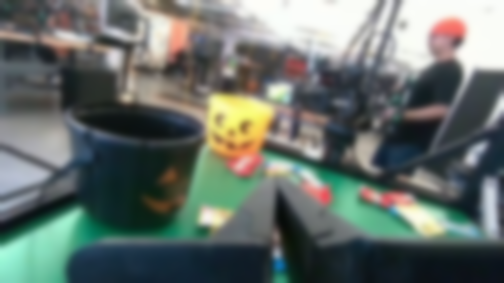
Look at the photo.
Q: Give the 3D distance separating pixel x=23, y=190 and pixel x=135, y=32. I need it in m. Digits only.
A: 2.65
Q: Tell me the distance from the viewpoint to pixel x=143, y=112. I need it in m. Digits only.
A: 0.42
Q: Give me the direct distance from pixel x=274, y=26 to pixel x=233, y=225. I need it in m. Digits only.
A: 4.46
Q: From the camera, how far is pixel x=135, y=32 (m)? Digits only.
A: 3.54
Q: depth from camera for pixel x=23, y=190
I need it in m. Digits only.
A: 1.67
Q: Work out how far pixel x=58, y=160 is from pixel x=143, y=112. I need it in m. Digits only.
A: 2.20
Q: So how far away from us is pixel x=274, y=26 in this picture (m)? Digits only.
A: 4.08
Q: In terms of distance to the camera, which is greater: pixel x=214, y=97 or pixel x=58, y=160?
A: pixel x=58, y=160
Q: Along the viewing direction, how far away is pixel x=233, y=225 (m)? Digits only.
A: 0.06
